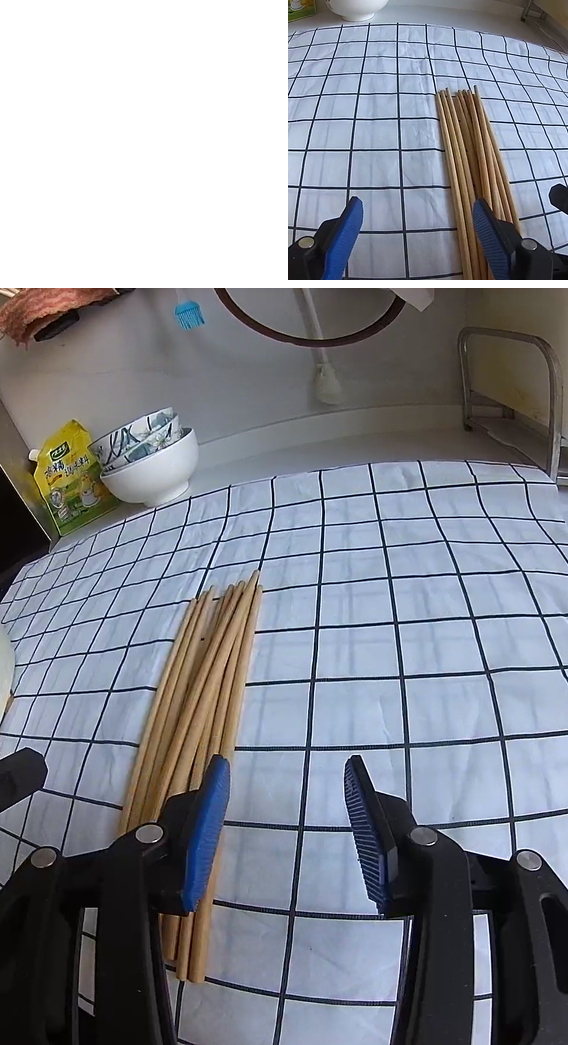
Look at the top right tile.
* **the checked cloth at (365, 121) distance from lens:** 218 mm
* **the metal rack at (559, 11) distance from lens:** 373 mm
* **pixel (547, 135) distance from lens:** 250 mm
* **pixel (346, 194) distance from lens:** 170 mm
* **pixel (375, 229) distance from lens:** 158 mm
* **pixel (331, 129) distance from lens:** 206 mm
